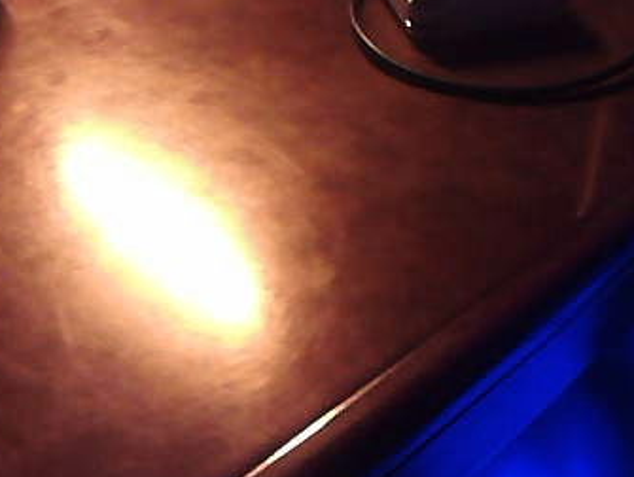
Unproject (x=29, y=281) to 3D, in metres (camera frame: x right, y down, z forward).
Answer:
(-0.088, 0.014, 0.283)

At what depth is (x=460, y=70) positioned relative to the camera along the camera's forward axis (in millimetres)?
381

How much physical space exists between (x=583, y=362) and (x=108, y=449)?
0.163 metres

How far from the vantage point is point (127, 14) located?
1.423 feet

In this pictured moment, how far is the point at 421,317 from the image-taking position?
0.855ft

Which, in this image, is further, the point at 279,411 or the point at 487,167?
the point at 487,167

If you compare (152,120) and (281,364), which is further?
(152,120)

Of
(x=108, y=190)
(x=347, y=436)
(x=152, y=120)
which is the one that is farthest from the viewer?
(x=152, y=120)

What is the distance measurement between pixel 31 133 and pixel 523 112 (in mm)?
193

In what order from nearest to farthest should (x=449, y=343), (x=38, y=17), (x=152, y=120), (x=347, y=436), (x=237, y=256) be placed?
1. (x=347, y=436)
2. (x=449, y=343)
3. (x=237, y=256)
4. (x=152, y=120)
5. (x=38, y=17)

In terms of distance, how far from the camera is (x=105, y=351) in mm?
257

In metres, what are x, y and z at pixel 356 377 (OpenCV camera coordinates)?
(0.011, 0.039, 0.243)

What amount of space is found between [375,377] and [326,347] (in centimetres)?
1.9

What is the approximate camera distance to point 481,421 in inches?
10.25

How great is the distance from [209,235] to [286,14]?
0.571 feet

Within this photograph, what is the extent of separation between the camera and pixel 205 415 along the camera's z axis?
23.6 cm

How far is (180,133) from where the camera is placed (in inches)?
13.70

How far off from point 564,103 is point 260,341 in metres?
0.180

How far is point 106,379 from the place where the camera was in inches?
9.76

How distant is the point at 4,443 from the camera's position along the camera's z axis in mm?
233

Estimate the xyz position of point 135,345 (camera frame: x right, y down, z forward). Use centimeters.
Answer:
(-5.2, 3.1, 25.8)

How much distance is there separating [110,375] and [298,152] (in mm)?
122

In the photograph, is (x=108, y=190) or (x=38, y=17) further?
(x=38, y=17)
